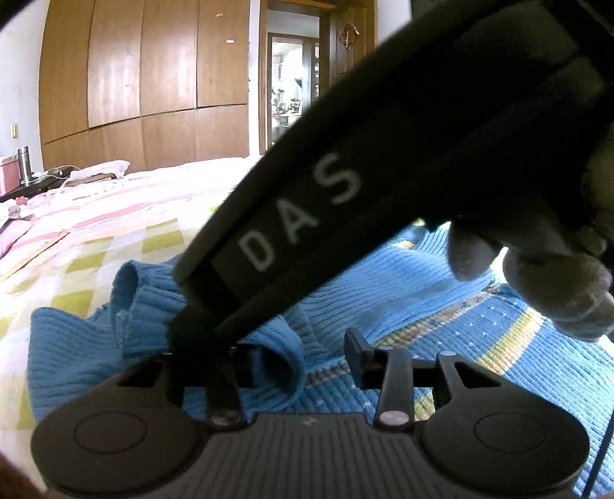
Question: Tell me the distance from the viewpoint to the doorway @ (291,77).
Answer: Its depth is about 3894 mm.

Question: Which is farther from the spot the photo was taken from, the blue knit sweater @ (499,346) or the wooden wardrobe @ (153,77)?
Answer: I'd go with the wooden wardrobe.

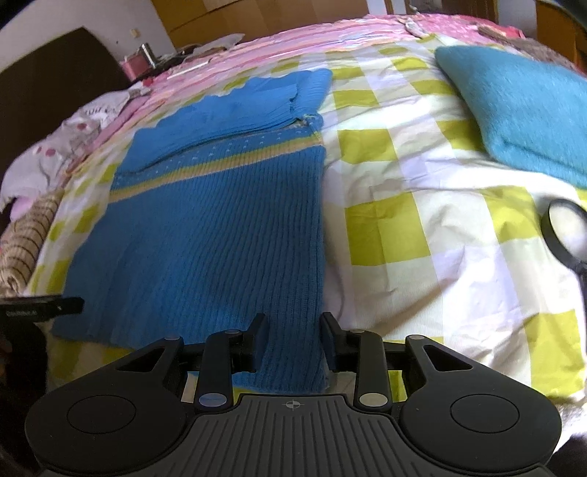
Question: Tell me the distance from the viewpoint to the spot at pixel (455,177).
Answer: Its depth is about 187 mm.

Question: Which is farther from the spot the photo was taken from, the spot at pixel (283,308) or the spot at pixel (352,159)?
Answer: I'd go with the spot at pixel (352,159).

